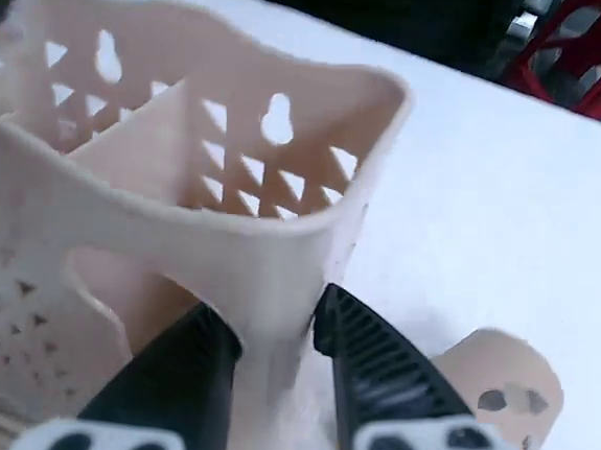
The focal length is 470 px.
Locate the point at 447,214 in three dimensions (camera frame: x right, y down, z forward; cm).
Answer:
(9.6, -0.7, 30.7)

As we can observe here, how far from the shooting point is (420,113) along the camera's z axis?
34.1cm

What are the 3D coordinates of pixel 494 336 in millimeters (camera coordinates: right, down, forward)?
(91, 52, 222)

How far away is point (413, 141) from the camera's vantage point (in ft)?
1.08

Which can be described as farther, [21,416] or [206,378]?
[21,416]

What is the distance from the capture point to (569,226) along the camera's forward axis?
31.6 cm

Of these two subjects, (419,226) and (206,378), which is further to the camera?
(419,226)

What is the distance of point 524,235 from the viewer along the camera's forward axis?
308 mm

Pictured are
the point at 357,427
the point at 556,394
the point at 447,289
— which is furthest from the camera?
the point at 447,289

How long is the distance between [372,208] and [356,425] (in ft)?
0.74

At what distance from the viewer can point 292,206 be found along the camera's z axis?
0.19m

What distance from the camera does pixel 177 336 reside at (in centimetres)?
11.0

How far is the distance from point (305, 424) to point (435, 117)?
227 millimetres

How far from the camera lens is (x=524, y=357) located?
0.696ft

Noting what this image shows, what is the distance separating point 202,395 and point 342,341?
35 millimetres

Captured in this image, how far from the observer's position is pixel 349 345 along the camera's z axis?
108 mm

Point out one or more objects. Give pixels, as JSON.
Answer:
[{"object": "basket", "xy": [222, 234]}]

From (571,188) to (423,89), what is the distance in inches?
4.92
